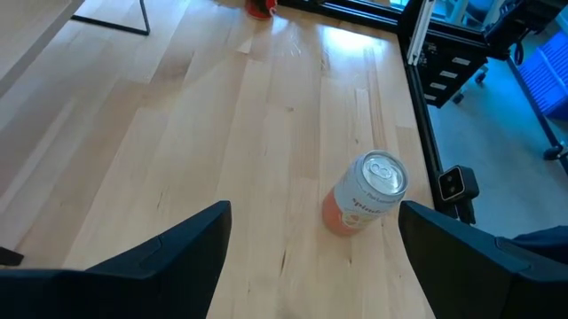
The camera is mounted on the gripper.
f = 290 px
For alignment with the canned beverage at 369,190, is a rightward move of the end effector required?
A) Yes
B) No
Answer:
A)
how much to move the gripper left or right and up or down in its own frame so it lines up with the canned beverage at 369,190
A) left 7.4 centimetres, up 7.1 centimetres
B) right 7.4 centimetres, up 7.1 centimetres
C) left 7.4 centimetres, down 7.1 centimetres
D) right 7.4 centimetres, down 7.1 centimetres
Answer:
D)
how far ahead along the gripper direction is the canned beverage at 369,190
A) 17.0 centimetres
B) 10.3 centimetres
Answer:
A)
